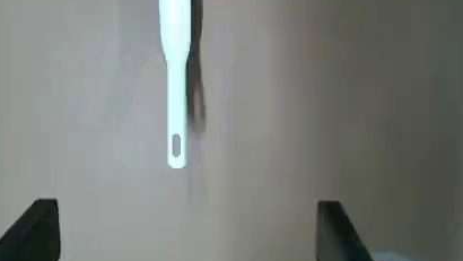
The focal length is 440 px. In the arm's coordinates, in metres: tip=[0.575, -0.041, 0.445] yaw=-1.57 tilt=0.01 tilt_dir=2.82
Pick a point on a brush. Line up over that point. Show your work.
Brush: pixel (175, 49)
Spot straight below the gripper: (215, 57)
Gap right in the image ≈ -0.048 m
Gap up in the image ≈ 0.017 m
Image right, in the arm's axes = (cos(yaw), sin(yaw)) = (cos(-1.57), sin(-1.57)) = (0.001, -1.000)
Image up, in the arm's axes = (-sin(yaw), cos(yaw)) = (1.000, 0.001)
Move = gap right * image right + gap up * image up = -0.048 * (0.001, -1.000) + 0.017 * (1.000, 0.001) = (0.017, 0.048) m
New position = tip + move = (0.575, -0.041) + (0.017, 0.048) = (0.592, 0.007) m
Distance to move = sqrt(0.017^2 + 0.048^2) = 0.051 m
Lined up before moving (within 0.02 m)? 0.051 >= 0.02, so no
